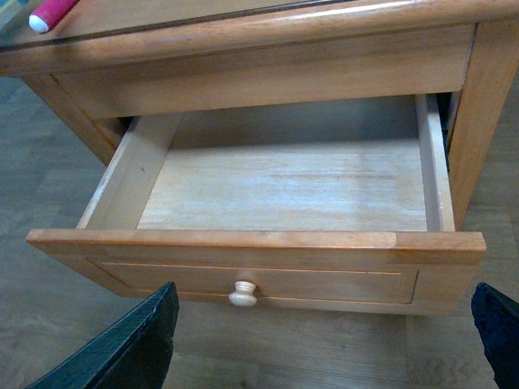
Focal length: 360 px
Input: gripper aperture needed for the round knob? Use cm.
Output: 2.0 centimeters
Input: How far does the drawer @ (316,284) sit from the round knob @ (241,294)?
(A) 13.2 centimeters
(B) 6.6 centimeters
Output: B
